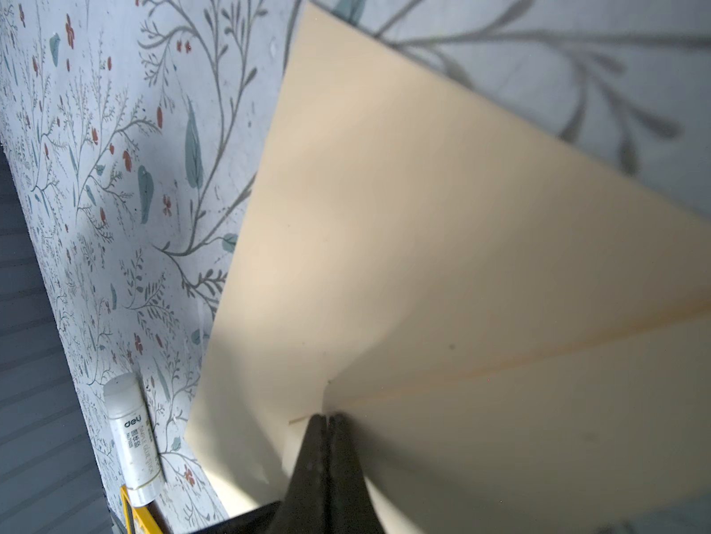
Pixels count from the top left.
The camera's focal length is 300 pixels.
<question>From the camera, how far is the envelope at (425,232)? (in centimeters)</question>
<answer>The envelope at (425,232) sits about 6.6 cm away.</answer>
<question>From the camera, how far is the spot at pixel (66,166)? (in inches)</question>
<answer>Maybe 9.5 in.</answer>
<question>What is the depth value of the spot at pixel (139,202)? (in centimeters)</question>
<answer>Somewhere near 15.9 cm.</answer>
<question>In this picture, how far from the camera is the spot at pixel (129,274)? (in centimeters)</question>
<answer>Approximately 19.5 cm.</answer>
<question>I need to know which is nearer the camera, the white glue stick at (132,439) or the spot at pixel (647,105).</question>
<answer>The spot at pixel (647,105) is closer.</answer>
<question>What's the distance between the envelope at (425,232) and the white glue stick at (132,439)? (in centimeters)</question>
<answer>The distance is about 28.1 cm.</answer>
